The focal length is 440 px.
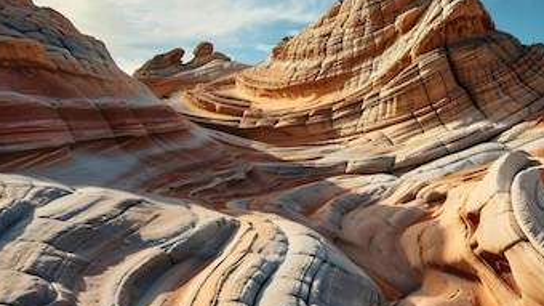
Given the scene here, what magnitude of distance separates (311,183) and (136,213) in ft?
17.3

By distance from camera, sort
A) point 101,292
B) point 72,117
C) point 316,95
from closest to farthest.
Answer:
point 101,292 → point 72,117 → point 316,95

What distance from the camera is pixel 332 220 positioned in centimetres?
625

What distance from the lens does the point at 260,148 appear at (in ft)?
38.3

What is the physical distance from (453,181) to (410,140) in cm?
372

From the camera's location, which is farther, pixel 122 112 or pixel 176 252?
pixel 122 112

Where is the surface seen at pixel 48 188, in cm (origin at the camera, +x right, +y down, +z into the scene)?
(-190, 32, 410)

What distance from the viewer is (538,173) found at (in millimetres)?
4164

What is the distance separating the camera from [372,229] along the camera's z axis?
19.2 feet

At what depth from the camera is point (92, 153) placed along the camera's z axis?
756 centimetres

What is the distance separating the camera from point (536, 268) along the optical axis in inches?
130

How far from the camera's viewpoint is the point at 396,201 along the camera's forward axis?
22.4 feet

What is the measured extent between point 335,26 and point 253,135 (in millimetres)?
5390

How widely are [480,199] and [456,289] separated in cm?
101

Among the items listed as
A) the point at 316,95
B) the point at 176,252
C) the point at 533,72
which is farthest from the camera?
the point at 316,95

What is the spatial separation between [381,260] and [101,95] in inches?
249

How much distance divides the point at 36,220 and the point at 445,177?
6828 millimetres

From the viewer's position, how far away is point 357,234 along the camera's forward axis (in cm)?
572

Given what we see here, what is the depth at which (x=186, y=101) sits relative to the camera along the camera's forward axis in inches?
740

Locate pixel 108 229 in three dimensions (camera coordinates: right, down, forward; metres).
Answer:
(-1.25, 0.61, 3.61)

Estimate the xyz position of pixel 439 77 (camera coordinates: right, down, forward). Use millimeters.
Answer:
(4713, -2112, 11813)

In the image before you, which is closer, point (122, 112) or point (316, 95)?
point (122, 112)

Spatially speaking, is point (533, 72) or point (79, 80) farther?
point (533, 72)
